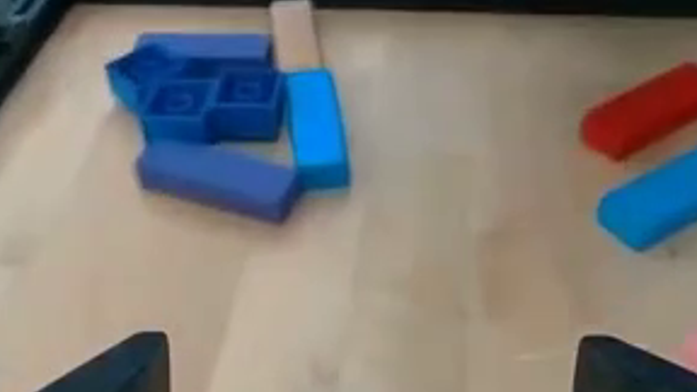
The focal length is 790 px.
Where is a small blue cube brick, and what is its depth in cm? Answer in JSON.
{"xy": [252, 90], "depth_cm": 39.1}
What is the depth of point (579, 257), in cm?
32.3
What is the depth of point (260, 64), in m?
0.421
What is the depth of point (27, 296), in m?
0.326
